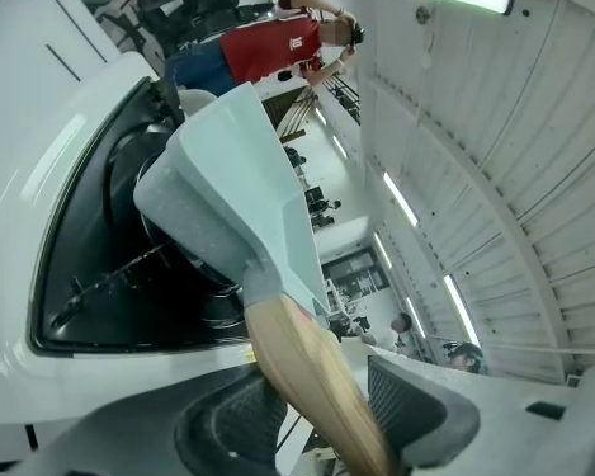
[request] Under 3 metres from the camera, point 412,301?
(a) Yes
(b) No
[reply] (b) No
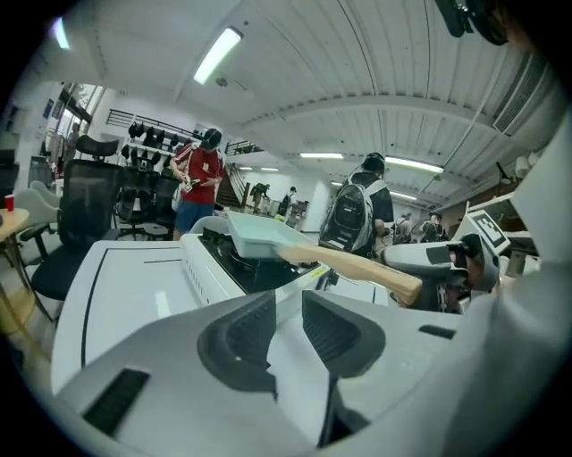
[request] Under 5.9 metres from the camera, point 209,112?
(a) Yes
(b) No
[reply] (a) Yes
